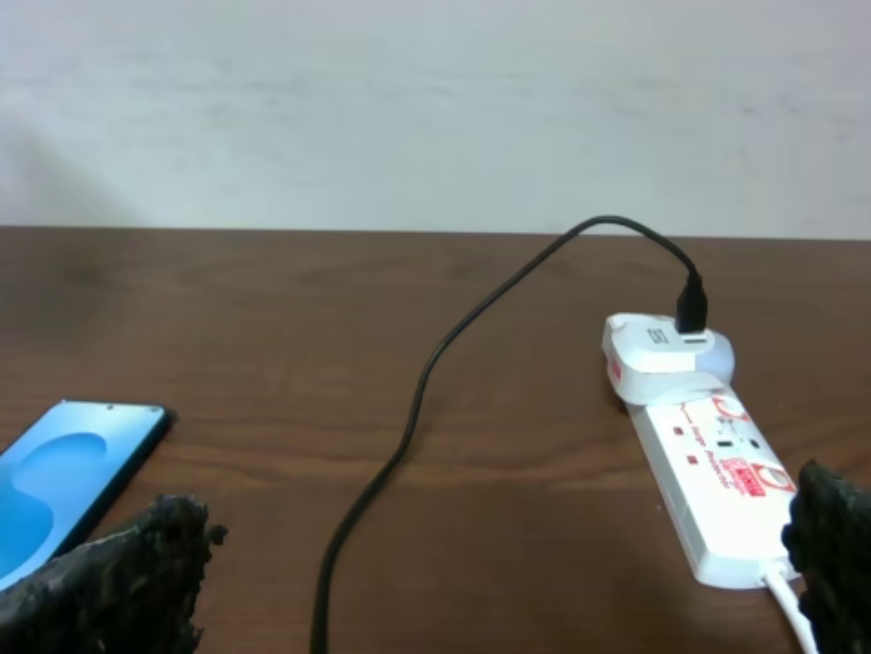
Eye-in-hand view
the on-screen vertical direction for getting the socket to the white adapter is up
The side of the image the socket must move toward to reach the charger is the left.
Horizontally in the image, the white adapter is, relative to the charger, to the right.
